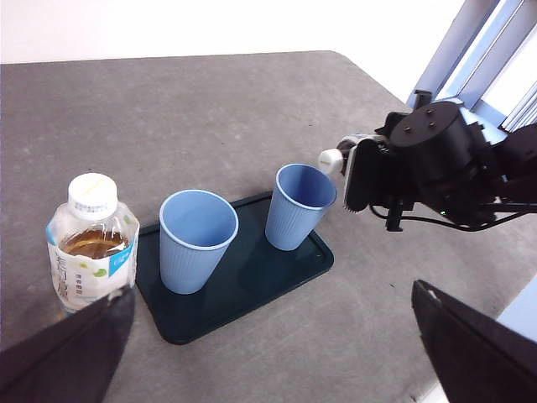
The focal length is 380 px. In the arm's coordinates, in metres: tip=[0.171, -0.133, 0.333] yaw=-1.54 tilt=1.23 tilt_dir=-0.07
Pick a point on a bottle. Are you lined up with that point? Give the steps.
Bottle: at (92, 230)
Going straight down, the gripper lands: below the picture
Gap right in the picture ≈ -0.103 m
Gap up in the picture ≈ 0.121 m
Picture right, in the arm's axes = (cos(yaw), sin(yaw)) = (cos(-1.54), sin(-1.54)) = (0.031, -1.000)
Picture up, in the arm's axes = (-sin(yaw), cos(yaw)) = (1.000, 0.031)
Move = gap right · picture right + gap up · picture up = -0.103 · (0.031, -1.000) + 0.121 · (1.000, 0.031) = (0.118, 0.107) m
New position = tip + move = (0.171, -0.133) + (0.118, 0.107) = (0.289, -0.026) m
Length of the move = √(0.118² + 0.107²) = 0.159 m
Lined up (within 0.02 m)? 0.159 ≥ 0.02, so no
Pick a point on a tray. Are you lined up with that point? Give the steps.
Tray: at (254, 273)
Going straight down, the gripper lands: below the picture
Gap right in the picture ≈ 0.051 m
Gap up in the picture ≈ 0.252 m
Picture right, in the arm's axes = (cos(yaw), sin(yaw)) = (cos(-1.54), sin(-1.54)) = (0.031, -1.000)
Picture up, in the arm's axes = (-sin(yaw), cos(yaw)) = (1.000, 0.031)
Move = gap right · picture right + gap up · picture up = 0.051 · (0.031, -1.000) + 0.252 · (1.000, 0.031) = (0.254, -0.043) m
New position = tip + move = (0.171, -0.133) + (0.254, -0.043) = (0.425, -0.176) m
Length of the move = √(0.254² + (-0.043)²) = 0.258 m
Lined up (within 0.02 m)? 0.258 ≥ 0.02, so no
